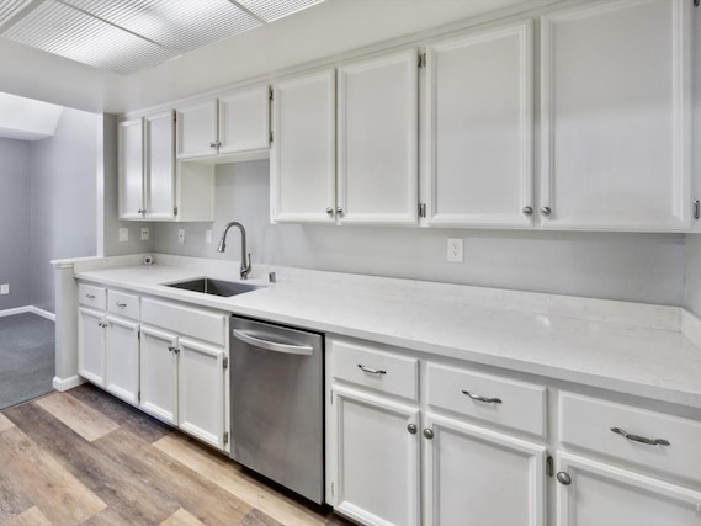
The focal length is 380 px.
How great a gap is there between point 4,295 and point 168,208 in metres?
3.68

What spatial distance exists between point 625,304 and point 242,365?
1745 millimetres

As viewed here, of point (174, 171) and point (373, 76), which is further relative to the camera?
point (174, 171)

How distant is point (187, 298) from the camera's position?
6.84ft

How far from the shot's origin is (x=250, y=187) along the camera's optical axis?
2.75 meters

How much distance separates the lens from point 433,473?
1396mm

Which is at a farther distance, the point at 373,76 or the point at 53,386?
the point at 53,386

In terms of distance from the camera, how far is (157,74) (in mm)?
2283

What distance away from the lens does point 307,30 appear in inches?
68.5

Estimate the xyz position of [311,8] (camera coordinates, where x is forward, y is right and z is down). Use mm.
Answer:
(1570, -165, -1069)

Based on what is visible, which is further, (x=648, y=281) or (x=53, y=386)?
(x=53, y=386)

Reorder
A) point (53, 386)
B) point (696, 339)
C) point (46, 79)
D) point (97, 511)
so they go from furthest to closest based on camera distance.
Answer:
1. point (53, 386)
2. point (46, 79)
3. point (97, 511)
4. point (696, 339)

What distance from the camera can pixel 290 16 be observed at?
164 centimetres

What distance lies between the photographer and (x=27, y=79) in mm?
2322

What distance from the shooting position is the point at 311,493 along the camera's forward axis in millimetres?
1689

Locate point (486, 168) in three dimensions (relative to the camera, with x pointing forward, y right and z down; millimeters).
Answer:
(1603, 576, -403)

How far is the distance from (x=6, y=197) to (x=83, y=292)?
3143 mm

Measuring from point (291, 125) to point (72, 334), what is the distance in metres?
2.40

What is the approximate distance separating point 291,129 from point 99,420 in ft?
7.46

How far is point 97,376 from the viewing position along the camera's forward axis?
8.98 feet

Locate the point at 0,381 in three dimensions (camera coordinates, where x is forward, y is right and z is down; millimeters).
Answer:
(2996, -2831, 957)

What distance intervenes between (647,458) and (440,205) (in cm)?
112

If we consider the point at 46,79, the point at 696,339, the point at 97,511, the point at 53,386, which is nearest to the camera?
the point at 696,339
